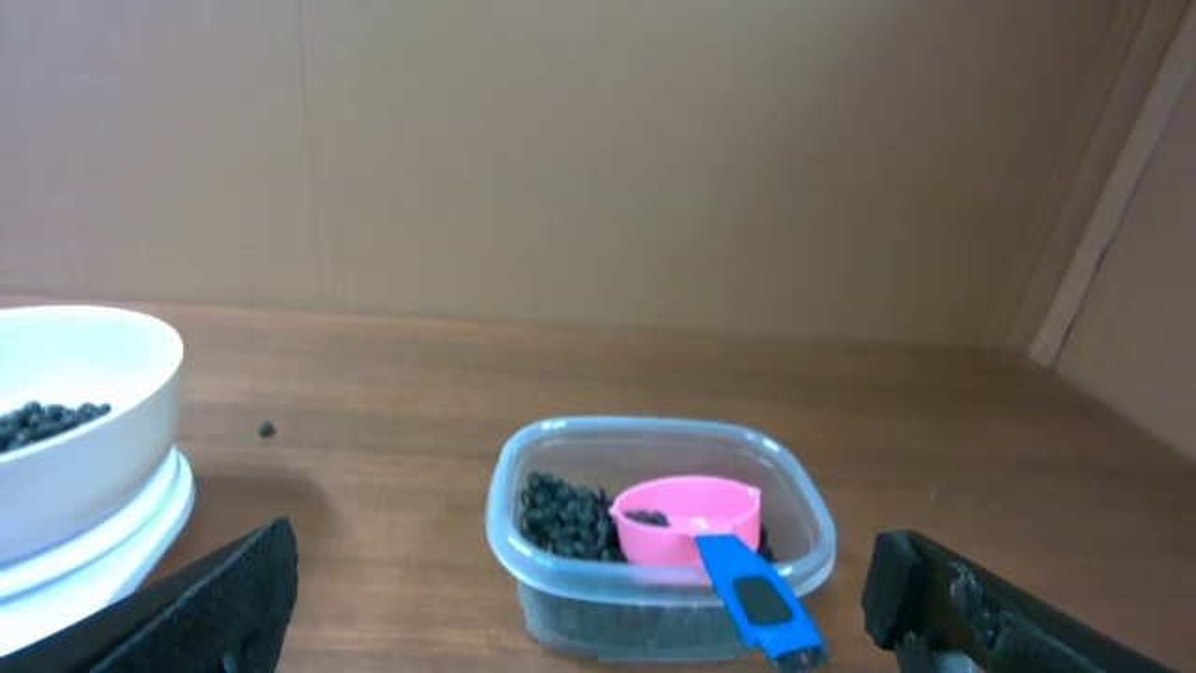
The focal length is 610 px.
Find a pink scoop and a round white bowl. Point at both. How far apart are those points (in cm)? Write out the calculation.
Pink scoop: at (707, 505), depth ~ 33.4 cm
Round white bowl: at (85, 354), depth ~ 35.1 cm
Difference across the image ~ 37.0 cm
Depth difference = 35.1 - 33.4 = 1.7 cm
Distance = sqrt(difference across the image**2 + depth difference**2) = sqrt(37.0**2 + 1.7**2) = 37.0 cm
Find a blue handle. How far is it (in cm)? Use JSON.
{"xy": [774, 623], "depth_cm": 20.0}
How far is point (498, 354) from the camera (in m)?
0.57
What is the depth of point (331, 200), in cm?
57.9
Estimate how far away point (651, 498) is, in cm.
33.9
